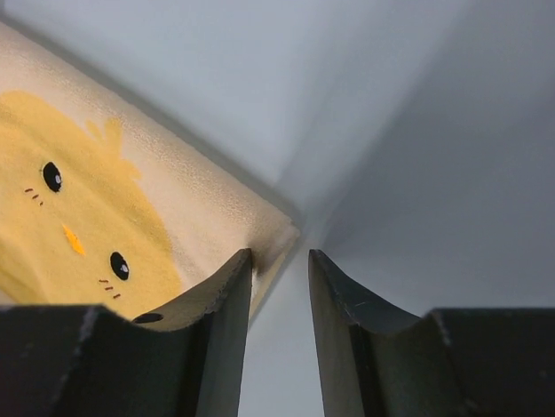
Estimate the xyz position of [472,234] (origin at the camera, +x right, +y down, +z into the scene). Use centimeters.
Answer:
(7.7, 1.0, 13.1)

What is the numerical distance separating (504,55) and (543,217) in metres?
0.058

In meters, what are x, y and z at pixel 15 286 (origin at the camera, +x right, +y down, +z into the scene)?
(-0.246, 0.073, 0.310)

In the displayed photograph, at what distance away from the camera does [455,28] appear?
0.377 ft

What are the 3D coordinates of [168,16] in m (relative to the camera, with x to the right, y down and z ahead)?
(-0.054, -0.095, 0.165)

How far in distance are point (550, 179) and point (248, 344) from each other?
0.576 feet

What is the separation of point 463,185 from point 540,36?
0.173 feet

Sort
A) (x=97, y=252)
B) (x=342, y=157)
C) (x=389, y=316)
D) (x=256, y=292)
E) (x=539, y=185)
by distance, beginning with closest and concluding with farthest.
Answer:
1. (x=389, y=316)
2. (x=539, y=185)
3. (x=342, y=157)
4. (x=256, y=292)
5. (x=97, y=252)

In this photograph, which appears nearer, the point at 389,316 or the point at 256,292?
the point at 389,316

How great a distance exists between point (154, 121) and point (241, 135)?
5.3 cm

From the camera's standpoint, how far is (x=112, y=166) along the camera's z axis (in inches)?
7.79

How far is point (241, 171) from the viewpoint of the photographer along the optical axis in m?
0.172

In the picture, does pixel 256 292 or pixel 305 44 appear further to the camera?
pixel 256 292

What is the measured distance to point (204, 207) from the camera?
17.6 cm

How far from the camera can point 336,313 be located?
3.29 inches

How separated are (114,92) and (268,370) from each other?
0.620 ft

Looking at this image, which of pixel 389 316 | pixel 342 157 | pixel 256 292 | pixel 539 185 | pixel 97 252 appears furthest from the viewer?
pixel 97 252

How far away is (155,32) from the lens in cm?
17.2

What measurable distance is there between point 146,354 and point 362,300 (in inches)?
2.23

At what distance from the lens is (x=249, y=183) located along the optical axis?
17.3cm

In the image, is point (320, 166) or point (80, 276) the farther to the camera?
point (80, 276)

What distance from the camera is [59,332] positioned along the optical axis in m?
0.033

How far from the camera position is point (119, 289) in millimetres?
235
